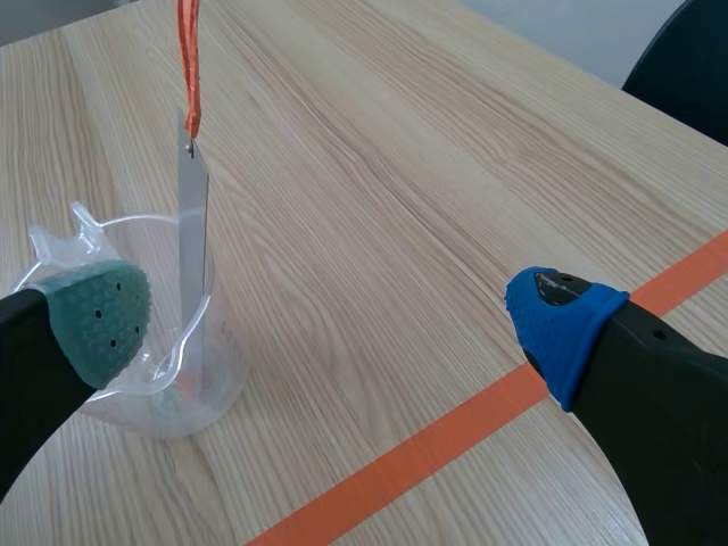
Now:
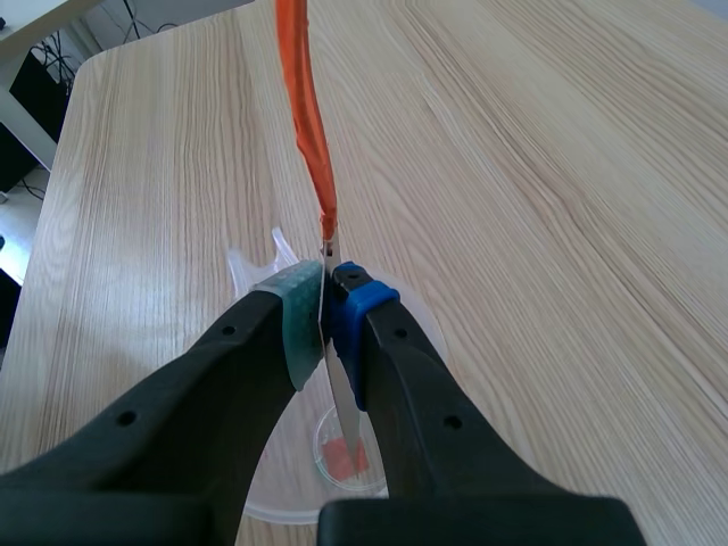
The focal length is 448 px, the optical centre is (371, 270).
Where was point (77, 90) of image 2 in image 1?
out of view
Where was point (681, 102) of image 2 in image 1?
[450, 74]
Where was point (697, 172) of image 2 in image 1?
[461, 123]
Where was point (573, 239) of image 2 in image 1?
[372, 184]
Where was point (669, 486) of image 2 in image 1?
[441, 341]
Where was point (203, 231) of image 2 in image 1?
[44, 228]
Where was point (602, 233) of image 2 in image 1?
[393, 176]
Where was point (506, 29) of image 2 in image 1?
[317, 28]
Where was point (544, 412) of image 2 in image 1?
[351, 312]
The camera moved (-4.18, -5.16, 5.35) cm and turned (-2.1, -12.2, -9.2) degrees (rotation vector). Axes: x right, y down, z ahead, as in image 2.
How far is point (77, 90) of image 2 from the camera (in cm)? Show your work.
Same point in image 1: out of view, so can't triangulate
Depth by eye ≈ 51.7 cm
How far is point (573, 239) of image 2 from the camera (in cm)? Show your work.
Same point in image 1: (372, 184)
Lens distortion: small
Corrected for the turn = (372, 184) rotated by (2.1, 12.2, 9.2) degrees = (485, 173)
Disparity in x = 485 - 573 = -88 px
Pixels from centre = 485 - 371 = 114 px
Depth = (focal length · move right - pixels from centre · move ahead) / disparity = (448 · (-4.18) - 114 · 5.35) / (-88) = (-1872.64 - 609.9) / (-88) = -2482.54 / (-88) = 28.2 cm
